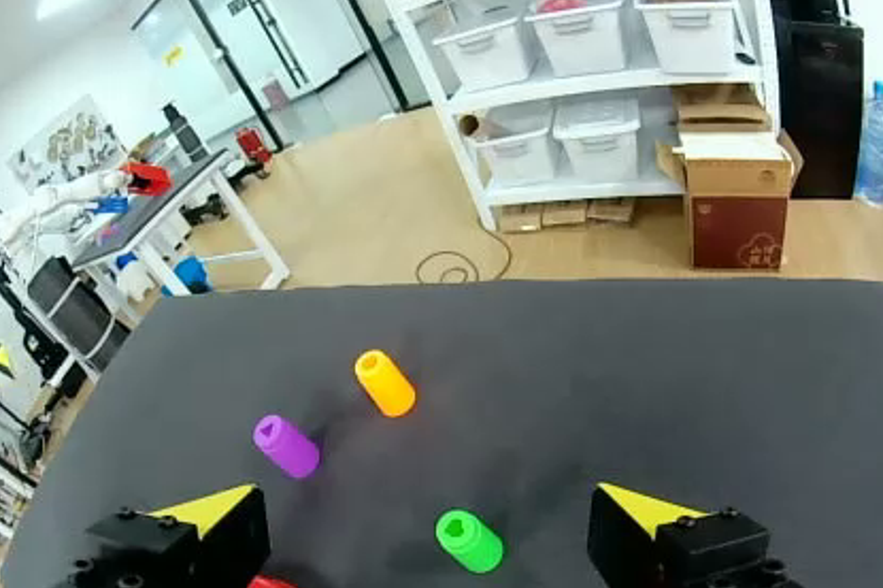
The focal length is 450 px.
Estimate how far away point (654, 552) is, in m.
0.08
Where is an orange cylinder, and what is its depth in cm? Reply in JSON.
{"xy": [386, 382], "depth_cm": 35.7}
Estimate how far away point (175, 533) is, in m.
0.07
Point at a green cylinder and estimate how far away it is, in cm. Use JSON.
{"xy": [460, 531], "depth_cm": 24.4}
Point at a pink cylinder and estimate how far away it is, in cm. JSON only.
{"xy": [294, 454], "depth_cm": 35.3}
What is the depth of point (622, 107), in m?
1.40
